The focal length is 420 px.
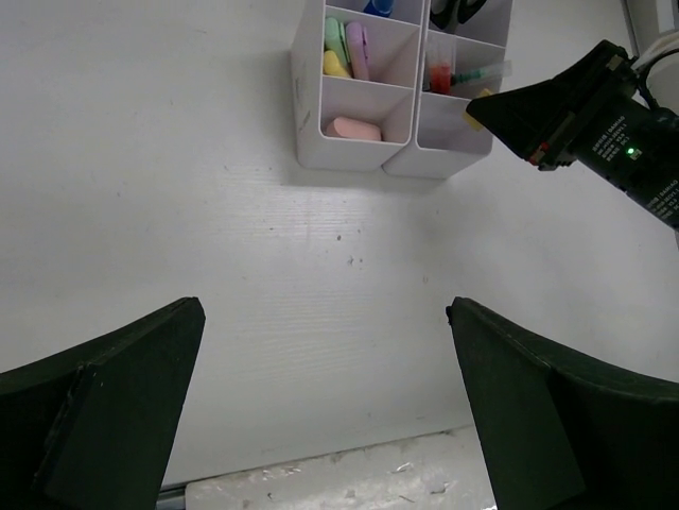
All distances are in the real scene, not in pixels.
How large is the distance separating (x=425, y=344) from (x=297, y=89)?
0.973ft

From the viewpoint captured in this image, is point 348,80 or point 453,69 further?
point 453,69

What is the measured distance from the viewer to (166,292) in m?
0.359

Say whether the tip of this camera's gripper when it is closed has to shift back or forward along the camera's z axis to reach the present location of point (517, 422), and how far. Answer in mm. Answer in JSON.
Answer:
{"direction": "back", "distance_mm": 53}

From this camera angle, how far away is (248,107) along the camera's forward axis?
16.55 inches

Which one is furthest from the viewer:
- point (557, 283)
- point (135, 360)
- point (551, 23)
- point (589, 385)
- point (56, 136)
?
point (551, 23)

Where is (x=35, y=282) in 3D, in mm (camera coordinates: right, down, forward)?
(-244, 17, 326)

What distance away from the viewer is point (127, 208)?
361 mm

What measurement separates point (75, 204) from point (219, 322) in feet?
0.511

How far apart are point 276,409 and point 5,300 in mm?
233

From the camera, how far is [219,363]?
0.364m

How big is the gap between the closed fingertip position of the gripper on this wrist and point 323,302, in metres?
0.262

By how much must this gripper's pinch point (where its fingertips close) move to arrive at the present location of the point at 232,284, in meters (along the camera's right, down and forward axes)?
(-0.095, 0.005, 0.232)

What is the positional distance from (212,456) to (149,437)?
27.3 centimetres

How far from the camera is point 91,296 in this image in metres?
0.338

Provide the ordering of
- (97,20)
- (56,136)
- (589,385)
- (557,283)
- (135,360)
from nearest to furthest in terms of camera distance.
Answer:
1. (589,385)
2. (135,360)
3. (56,136)
4. (97,20)
5. (557,283)

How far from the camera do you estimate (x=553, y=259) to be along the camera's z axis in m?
0.534

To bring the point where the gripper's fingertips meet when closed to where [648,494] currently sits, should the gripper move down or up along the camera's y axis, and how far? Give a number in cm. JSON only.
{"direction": "down", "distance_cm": 1.7}

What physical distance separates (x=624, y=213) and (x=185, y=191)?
602 millimetres

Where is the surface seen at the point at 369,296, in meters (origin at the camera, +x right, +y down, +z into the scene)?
(0.028, 0.037, 0.429)

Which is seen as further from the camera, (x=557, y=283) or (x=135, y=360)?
(x=557, y=283)

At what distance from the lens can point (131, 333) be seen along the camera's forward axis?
0.351 ft

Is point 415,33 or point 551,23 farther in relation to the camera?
point 551,23

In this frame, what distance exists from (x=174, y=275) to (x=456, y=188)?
330mm

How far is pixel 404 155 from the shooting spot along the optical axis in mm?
419

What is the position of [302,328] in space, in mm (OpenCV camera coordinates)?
(-38, 65, 397)

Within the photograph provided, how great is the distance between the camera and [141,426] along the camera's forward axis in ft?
0.344
